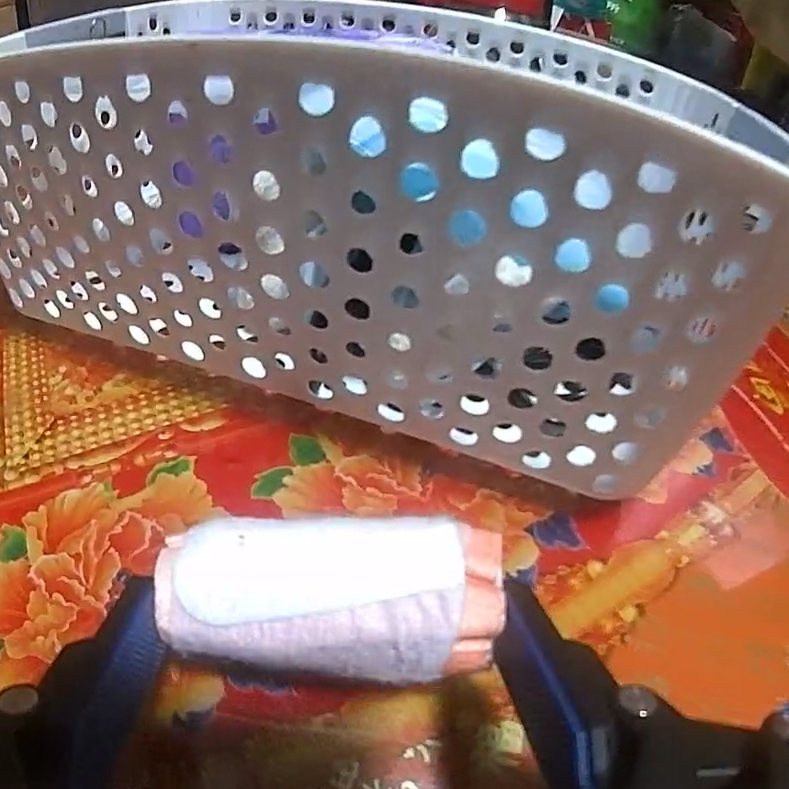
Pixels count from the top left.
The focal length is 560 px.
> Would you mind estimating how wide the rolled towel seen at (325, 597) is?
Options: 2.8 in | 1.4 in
1.4 in
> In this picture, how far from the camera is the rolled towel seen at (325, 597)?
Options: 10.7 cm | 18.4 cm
10.7 cm
